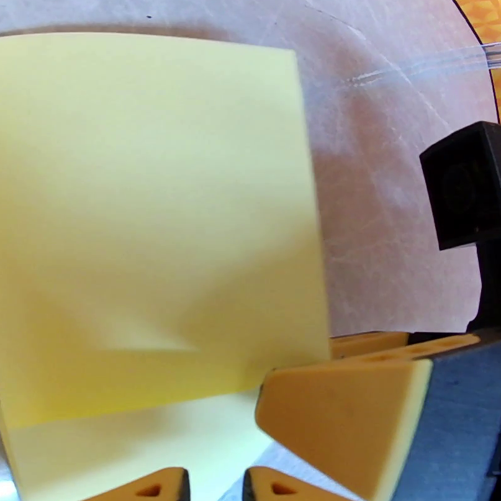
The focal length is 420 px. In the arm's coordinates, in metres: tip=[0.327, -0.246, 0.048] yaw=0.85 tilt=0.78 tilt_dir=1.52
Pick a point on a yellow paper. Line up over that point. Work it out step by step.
Yellow paper: pixel (148, 244)
Going straight down, the gripper lands at: (119, 424)
Gap right in the picture ≈ 0.007 m
Gap up in the picture ≈ 0.051 m
Picture right, in the arm's axes = (cos(yaw), sin(yaw)) = (cos(0.85), sin(0.85)) = (0.660, 0.751)
Picture up, in the arm's axes = (-sin(yaw), cos(yaw)) = (-0.751, 0.660)
Move = gap right · picture right + gap up · picture up = 0.007 · (0.660, 0.751) + 0.051 · (-0.751, 0.660) = (-0.034, 0.039) m
Target = tip + move = (0.327, -0.246) + (-0.034, 0.039) = (0.293, -0.207) m
Length of the move = √((-0.034)² + 0.039²) = 0.052 m
Lined up before the move (within 0.02 m)? 0.052 ≥ 0.02, so no
